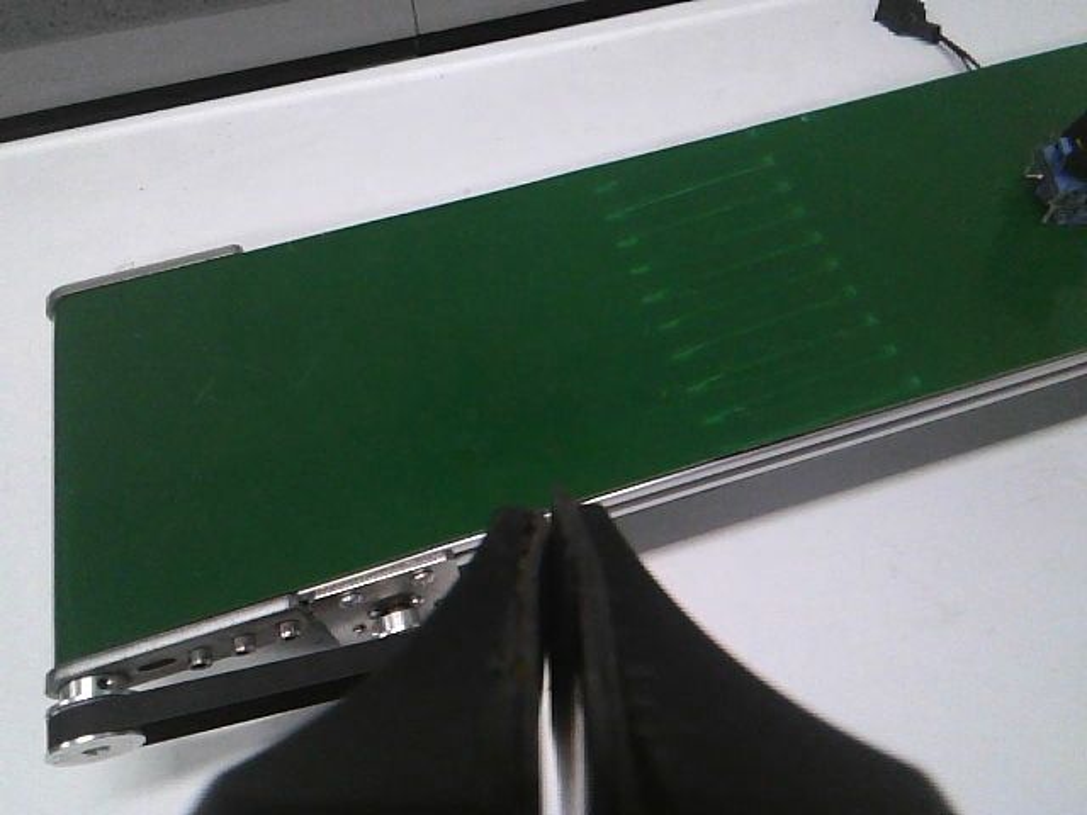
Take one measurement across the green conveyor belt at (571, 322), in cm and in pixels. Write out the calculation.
True size ≈ 39.7 cm
Edge pixels: (56, 481), (1024, 184)
Size in the image = √((1024 - 56)² + (481 - 184)²) = 1013 px
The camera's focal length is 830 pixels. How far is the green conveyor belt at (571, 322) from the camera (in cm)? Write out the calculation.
Depth = focal length × true size / size in the image = 830 × 39.7 / 1013 = 32.5 cm
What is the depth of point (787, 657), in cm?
32.6
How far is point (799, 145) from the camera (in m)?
0.371
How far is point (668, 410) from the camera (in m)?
0.305
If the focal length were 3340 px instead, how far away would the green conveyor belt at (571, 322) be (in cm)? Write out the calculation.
Depth = focal length × true size / size in the image = 3340 × 39.7 / 1013 = 130.9 cm
